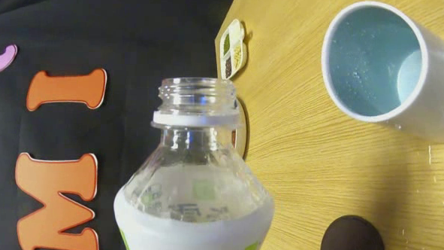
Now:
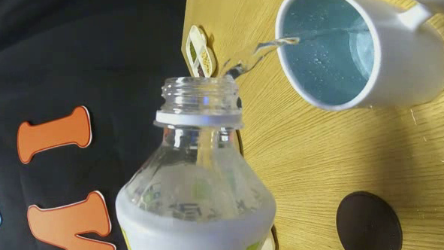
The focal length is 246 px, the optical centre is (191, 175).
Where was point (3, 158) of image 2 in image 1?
[10, 101]
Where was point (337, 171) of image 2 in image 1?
[338, 191]
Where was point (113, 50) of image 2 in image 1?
[152, 24]
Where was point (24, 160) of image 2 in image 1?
[30, 107]
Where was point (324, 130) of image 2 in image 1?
[337, 148]
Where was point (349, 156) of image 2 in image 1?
[354, 177]
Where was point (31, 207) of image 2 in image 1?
[23, 154]
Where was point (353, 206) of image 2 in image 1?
[343, 229]
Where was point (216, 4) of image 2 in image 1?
[269, 3]
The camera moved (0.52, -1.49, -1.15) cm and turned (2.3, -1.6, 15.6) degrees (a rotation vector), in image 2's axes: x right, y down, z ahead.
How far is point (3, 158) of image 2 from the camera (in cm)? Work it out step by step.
In image 1: (10, 101)
Lens distortion: too large to triangulate
Depth by eye ≈ 73.3 cm
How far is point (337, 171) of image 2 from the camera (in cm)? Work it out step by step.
In image 1: (338, 191)
Lens distortion: too large to triangulate
Depth by eye ≈ 30.9 cm
